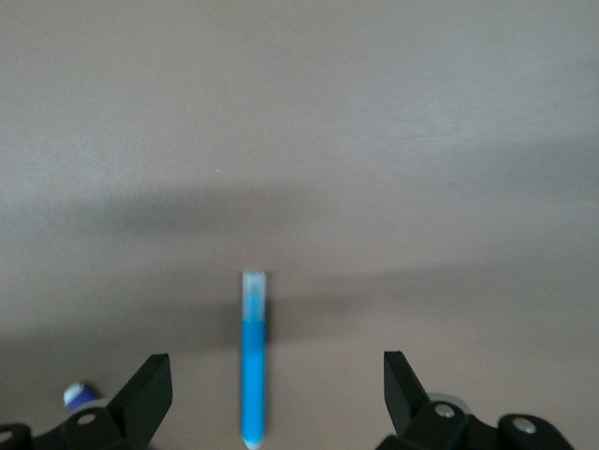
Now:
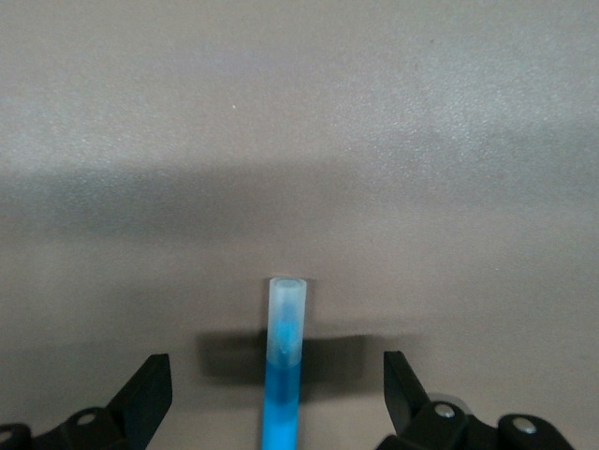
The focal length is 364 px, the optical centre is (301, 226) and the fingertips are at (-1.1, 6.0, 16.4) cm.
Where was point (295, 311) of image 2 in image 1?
[259, 291]
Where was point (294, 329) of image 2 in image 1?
[258, 301]
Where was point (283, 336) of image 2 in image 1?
[251, 305]
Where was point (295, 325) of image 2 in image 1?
[259, 300]
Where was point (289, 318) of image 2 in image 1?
[255, 295]
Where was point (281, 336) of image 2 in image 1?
[251, 306]
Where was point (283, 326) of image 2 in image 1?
[252, 300]
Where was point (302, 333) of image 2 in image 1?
[264, 304]
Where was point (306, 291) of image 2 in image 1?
[265, 279]
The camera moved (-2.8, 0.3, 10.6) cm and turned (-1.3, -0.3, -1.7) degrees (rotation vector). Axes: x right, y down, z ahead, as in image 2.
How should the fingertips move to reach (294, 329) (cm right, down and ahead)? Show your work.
Same point in image 1: (258, 301)
Lens distortion: small
Corrected for the turn = (258, 301) rotated by (1.3, 0.3, 1.7) degrees = (258, 291)
Parallax in y = 291 - 329 = -38 px
Pixels from centre = 291 - 226 = 65 px
Depth = (focal length * move down - pixels from centre * move ahead) / parallax = (364 * 0.3 - 65 * 10.6) / (-38) = (109.2 - 689) / (-38) = -579.8 / (-38) = 15.3 cm
Right of the camera = (x - centre x) * depth / focal length = (294 - 301) * 15.3 / 364 = -0.3 cm
Down from the camera = (y - centre y) * depth / focal length = (329 - 226) * 15.3 / 364 = 4.3 cm
Offset = (right, down, depth) - fingertips = (-0.3, 4.3, 15.3) - (-1.1, 6.0, 16.4) = (0.8, -1.7, -1.1) cm
Between the fingers? maybe
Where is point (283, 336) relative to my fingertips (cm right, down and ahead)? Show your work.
Same point in image 1: (251, 305)
Lens distortion: small
Corrected for the turn = (251, 305) rotated by (1.3, 0.3, 1.7) degrees = (251, 295)
Parallax in y = 295 - 336 = -41 px
Pixels from centre = 295 - 226 = 69 px
Depth = (focal length * move down - pixels from centre * move ahead) / parallax = (364 * 0.3 - 69 * 10.6) / (-41) = (109.2 - 731.4) / (-41) = -622.2 / (-41) = 15.2 cm
Right of the camera = (x - centre x) * depth / focal length = (283 - 301) * 15.2 / 364 = -0.8 cm
Down from the camera = (y - centre y) * depth / focal length = (336 - 226) * 15.2 / 364 = 4.6 cm
Offset = (right, down, depth) - fingertips = (-0.8, 4.6, 15.2) - (-1.1, 6.0, 16.4) = (0.3, -1.4, -1.2) cm
Between the fingers? maybe
